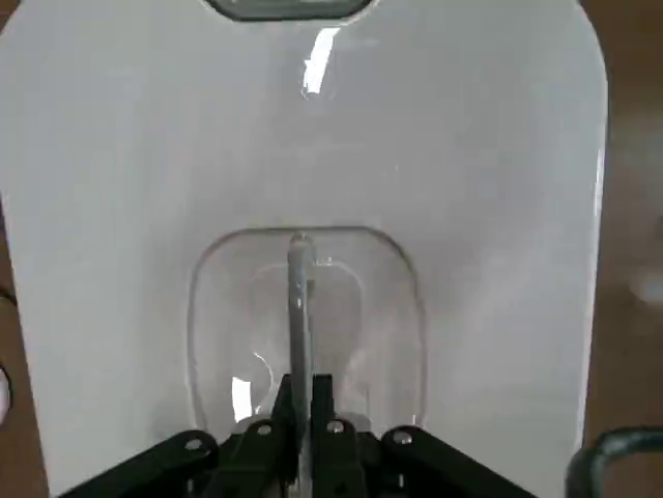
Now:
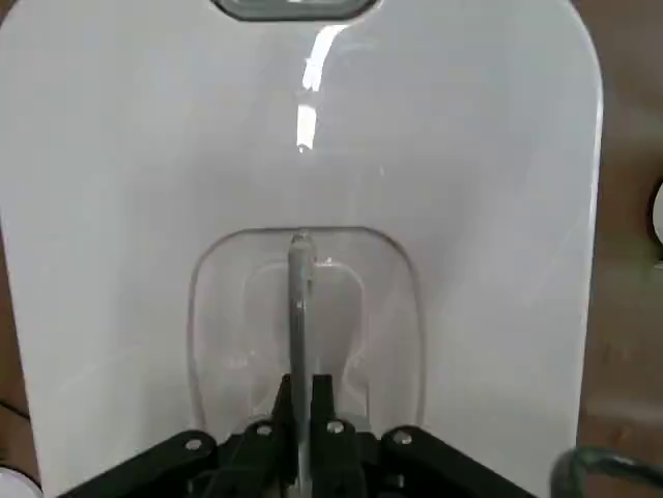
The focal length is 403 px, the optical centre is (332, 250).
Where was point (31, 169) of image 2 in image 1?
out of view
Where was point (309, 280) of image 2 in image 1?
moved
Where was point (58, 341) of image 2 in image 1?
out of view
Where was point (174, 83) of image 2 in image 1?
out of view
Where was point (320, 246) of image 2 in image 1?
moved
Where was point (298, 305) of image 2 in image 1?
moved
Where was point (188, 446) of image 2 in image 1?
on the gripper
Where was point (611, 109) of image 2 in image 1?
out of view
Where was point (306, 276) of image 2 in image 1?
moved
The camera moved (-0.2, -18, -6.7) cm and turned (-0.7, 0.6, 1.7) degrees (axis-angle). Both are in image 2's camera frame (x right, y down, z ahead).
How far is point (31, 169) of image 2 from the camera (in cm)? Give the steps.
Same point in image 1: out of view, so can't triangulate
Estimated depth ~ 13.8 cm
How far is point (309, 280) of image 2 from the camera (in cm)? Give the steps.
Same point in image 1: it moved, so can't triangulate
Estimated depth ~ 15.3 cm
